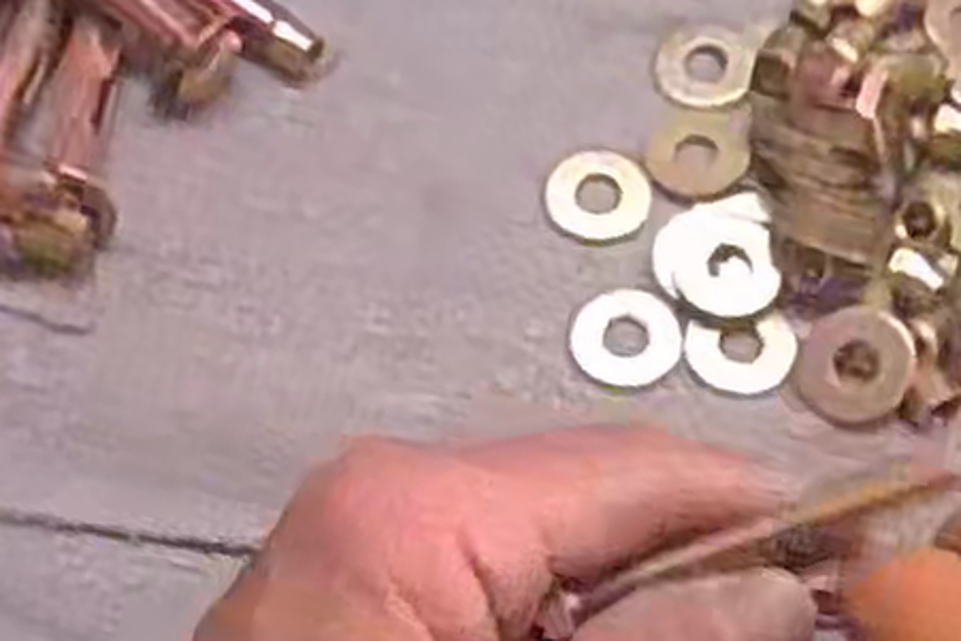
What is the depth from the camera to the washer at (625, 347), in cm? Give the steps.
Edge pixels: (567, 340), (682, 340)
Real size parallel to the image plane ≈ 2.2 cm
Size in pixels = 682 − 567 = 115 px
Focal length ≈ 1550 px
Depth = focal length × real size ÷ size in pixels = 1550 × 2.2 ÷ 115 = 29.7 cm
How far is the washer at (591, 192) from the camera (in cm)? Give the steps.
Edge pixels: (540, 199), (654, 199)
Real size parallel to the image plane ≈ 2.2 cm
Size in pixels = 654 − 540 = 114 px
Depth = focal length × real size ÷ size in pixels = 1550 × 2.2 ÷ 114 = 29.9 cm
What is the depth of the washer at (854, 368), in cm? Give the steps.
Edge pixels: (791, 370), (917, 370)
Real size parallel to the image plane ≈ 2.3 cm
Size in pixels = 917 − 791 = 126 px
Depth = focal length × real size ÷ size in pixels = 1550 × 2.3 ÷ 126 = 28.3 cm
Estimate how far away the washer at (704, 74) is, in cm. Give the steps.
Edge pixels: (651, 68), (754, 68)
Real size parallel to the image plane ≈ 2.1 cm
Size in pixels = 754 − 651 = 103 px
Depth = focal length × real size ÷ size in pixels = 1550 × 2.1 ÷ 103 = 31.6 cm
